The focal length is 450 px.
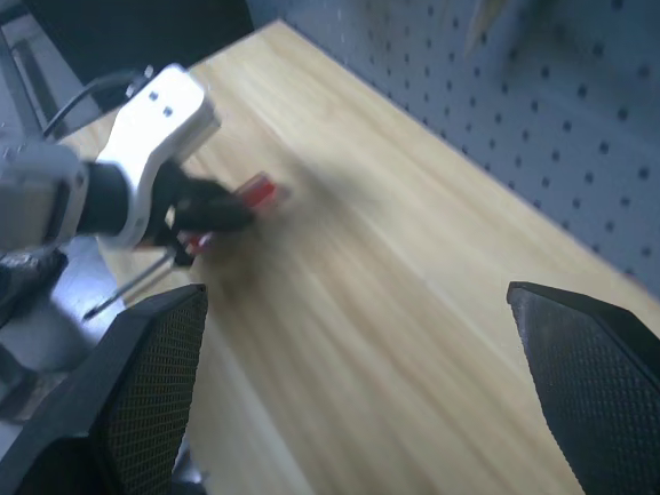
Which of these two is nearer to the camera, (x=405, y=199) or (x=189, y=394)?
(x=189, y=394)

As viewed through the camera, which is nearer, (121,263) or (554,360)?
(554,360)

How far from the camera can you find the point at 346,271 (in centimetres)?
34.6

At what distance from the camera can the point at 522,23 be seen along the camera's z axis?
0.28m

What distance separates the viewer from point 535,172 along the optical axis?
337 millimetres

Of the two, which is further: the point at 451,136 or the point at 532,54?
the point at 451,136

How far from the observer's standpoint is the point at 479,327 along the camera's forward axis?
12.13 inches

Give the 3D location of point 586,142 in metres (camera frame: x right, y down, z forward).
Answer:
(0.162, -0.066, 0.290)

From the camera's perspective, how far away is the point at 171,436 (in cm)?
7.7

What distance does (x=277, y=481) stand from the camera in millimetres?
275

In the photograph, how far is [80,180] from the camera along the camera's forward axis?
25.5 centimetres

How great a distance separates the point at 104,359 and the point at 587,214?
0.33 meters

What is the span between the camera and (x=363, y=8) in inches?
16.45

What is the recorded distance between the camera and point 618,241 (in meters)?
0.31

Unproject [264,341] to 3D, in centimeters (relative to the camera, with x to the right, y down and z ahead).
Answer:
(-4.7, 6.8, 32.6)

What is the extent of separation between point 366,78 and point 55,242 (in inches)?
13.21

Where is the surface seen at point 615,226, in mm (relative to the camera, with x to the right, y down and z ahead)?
(189, -14, 304)

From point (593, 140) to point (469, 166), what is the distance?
113mm

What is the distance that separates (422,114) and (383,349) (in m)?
0.22

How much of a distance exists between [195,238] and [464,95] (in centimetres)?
24.3

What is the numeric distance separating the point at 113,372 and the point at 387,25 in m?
0.41

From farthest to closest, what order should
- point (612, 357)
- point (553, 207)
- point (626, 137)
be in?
point (553, 207) → point (626, 137) → point (612, 357)

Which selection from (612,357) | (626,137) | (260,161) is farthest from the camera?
(260,161)
